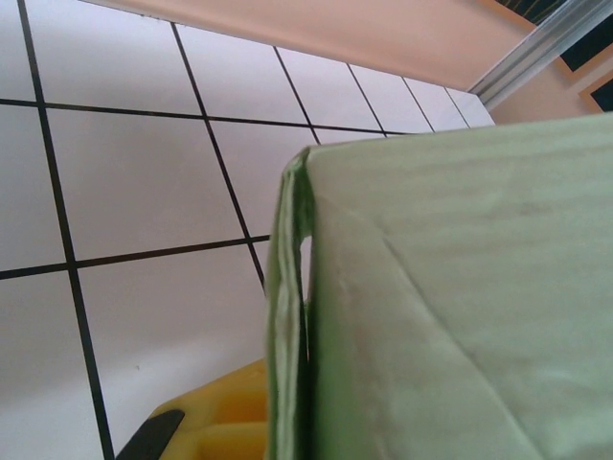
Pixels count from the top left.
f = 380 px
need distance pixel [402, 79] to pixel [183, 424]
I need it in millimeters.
Approximately 503 mm
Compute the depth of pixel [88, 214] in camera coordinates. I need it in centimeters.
Approximately 19.9 cm
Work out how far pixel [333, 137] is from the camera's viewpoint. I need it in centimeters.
Approximately 34.7 cm
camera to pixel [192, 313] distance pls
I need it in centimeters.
Approximately 20.4 cm
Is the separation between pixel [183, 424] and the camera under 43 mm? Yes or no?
No
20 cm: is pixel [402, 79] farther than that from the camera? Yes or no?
Yes
